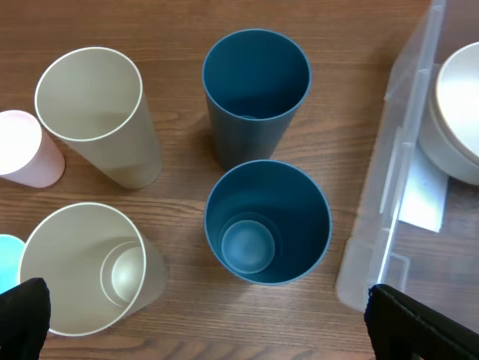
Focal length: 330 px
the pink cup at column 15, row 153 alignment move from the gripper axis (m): left 0.223, then down 0.061
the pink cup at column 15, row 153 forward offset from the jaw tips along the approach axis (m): 0.271
